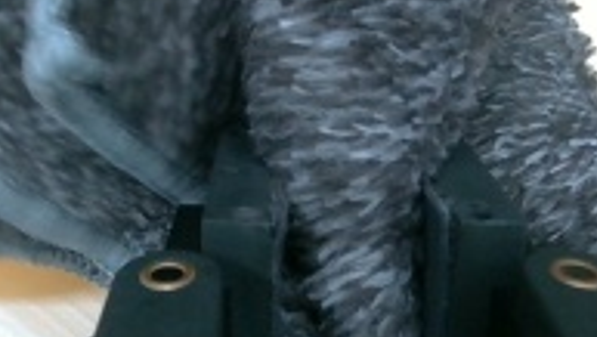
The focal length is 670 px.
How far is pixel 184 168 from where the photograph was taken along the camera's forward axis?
93 millimetres

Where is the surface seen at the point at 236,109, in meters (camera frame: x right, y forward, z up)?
(-0.009, 0.093, 0.008)

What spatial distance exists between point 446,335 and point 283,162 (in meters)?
0.028

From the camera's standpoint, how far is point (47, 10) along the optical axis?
77mm

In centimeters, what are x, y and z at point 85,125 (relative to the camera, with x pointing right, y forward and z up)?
(-2.7, 8.3, 0.5)

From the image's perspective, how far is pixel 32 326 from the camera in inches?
7.26

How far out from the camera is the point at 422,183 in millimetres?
84

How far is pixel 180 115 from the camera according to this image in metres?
0.089

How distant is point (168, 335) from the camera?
2.40 inches

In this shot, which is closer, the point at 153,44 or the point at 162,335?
the point at 162,335

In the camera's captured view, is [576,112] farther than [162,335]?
Yes

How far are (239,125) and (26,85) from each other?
0.094 feet

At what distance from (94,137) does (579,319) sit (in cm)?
5.9

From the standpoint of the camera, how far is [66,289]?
0.187 meters

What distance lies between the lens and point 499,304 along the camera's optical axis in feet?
0.252

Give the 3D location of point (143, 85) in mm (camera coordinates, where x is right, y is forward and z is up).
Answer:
(-20, 85, 11)

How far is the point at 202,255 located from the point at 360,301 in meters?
0.021

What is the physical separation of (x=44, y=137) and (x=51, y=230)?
0.040 ft

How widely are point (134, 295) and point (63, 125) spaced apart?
0.094ft

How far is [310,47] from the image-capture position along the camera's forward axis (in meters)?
0.081

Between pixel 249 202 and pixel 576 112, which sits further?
pixel 576 112
